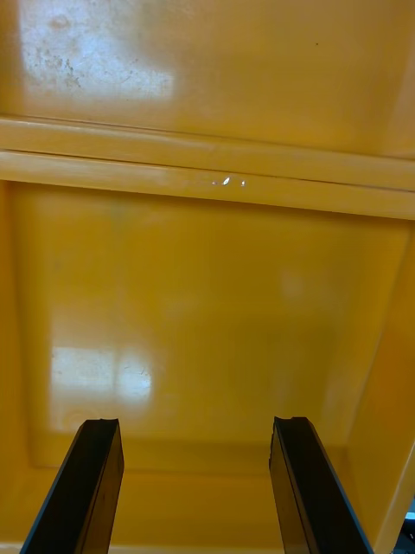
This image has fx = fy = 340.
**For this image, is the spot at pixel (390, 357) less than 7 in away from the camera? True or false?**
False

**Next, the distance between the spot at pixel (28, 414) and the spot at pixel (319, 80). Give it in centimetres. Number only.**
35.4

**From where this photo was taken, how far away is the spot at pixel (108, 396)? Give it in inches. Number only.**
11.7

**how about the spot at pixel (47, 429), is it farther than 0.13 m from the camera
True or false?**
True

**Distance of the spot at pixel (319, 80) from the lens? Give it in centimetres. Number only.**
22.4

